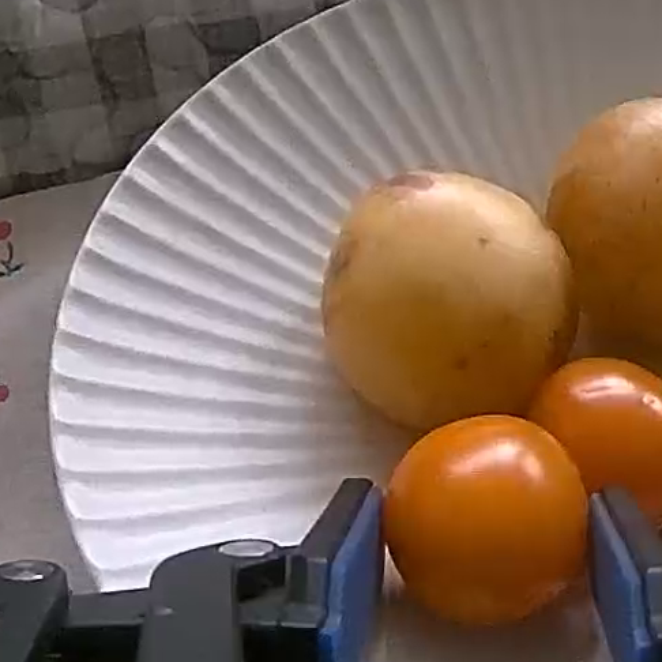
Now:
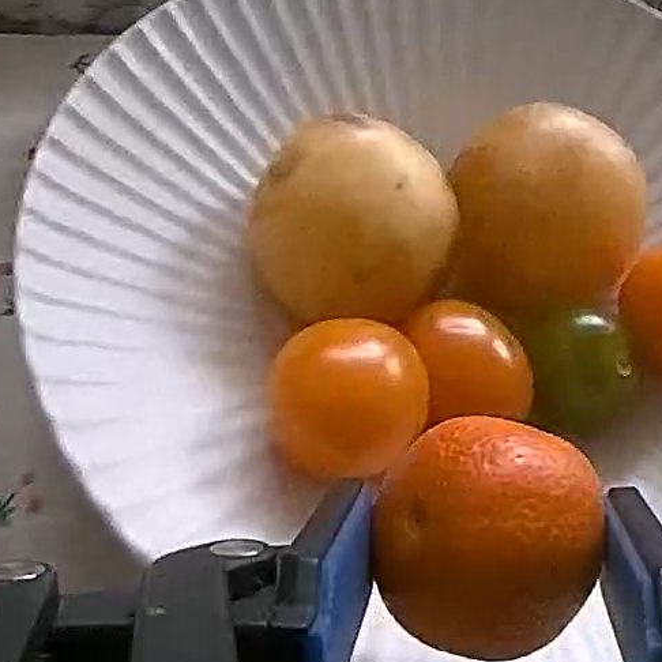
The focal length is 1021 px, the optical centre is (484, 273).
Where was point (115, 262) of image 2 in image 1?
[174, 412]
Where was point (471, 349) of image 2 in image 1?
[618, 414]
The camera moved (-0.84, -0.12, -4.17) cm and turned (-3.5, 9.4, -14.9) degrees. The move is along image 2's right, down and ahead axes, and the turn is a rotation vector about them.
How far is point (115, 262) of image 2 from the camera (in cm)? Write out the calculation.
Same point in image 1: (174, 412)
Lens distortion: too large to triangulate
Depth: about 20.8 cm
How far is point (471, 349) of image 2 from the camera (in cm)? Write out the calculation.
Same point in image 1: (618, 414)
Lens distortion: small
Without the rotation = (618, 414) rotated by (3.5, -9.4, 14.9) degrees = (419, 359)
Disparity in x = 419 - 471 = -52 px
Pixels from centre = 419 - 484 = -65 px
Depth = (focal length * move right - pixels from centre * move ahead) / disparity = (1021 * (-0.84) - (-65) * (-4.17)) / (-52) = (-857.64 - 271.05) / (-52) = -1128.69 / (-52) = 21.7 cm
